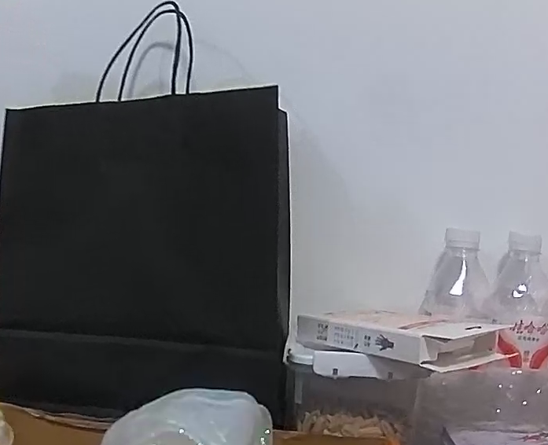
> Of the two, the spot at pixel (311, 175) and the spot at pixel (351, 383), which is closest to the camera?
the spot at pixel (351, 383)
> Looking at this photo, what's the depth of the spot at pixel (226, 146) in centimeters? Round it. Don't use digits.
forty-four centimetres
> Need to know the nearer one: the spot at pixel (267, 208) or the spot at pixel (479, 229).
the spot at pixel (267, 208)
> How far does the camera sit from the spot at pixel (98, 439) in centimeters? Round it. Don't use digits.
forty-one centimetres
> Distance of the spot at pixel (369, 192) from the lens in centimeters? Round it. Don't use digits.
fifty-five centimetres
